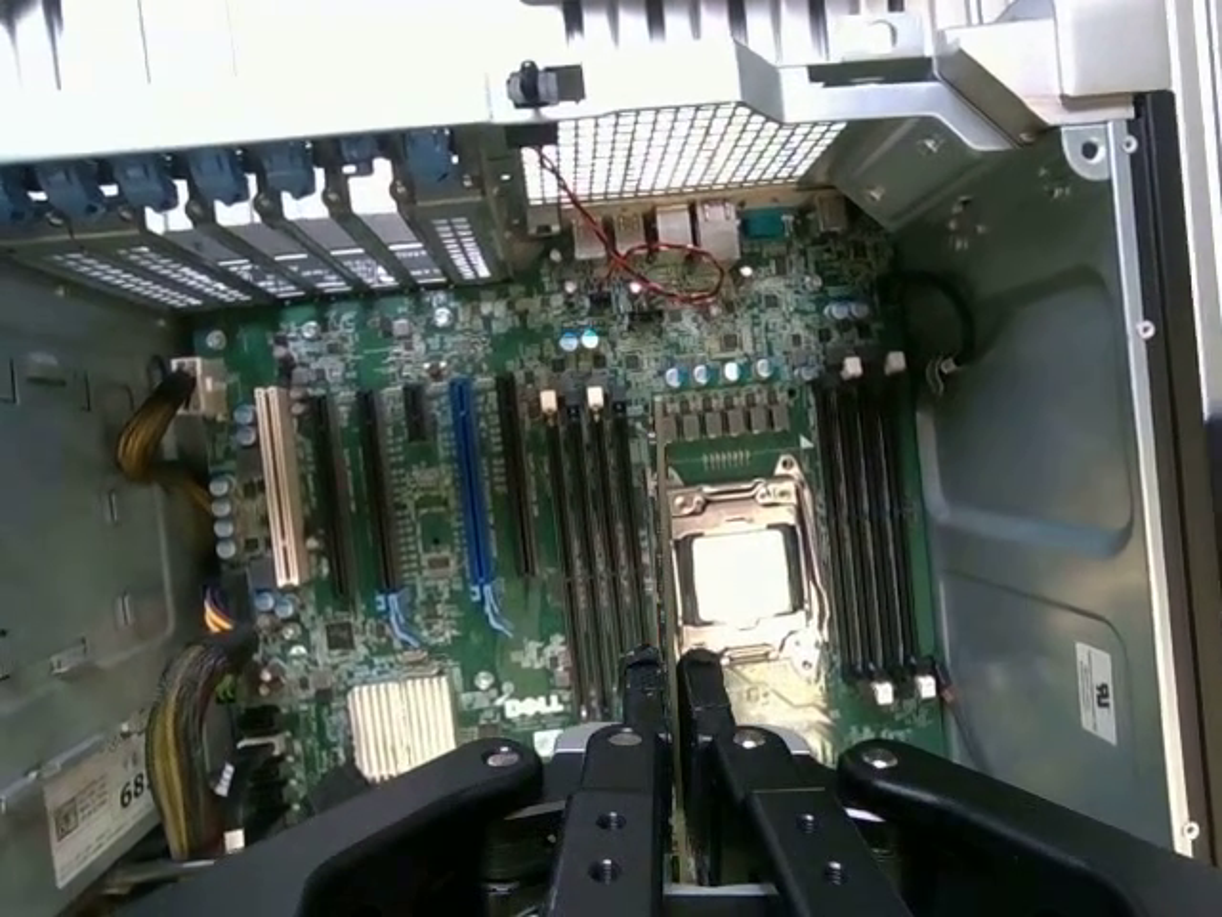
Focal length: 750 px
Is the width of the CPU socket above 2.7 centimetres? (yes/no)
yes
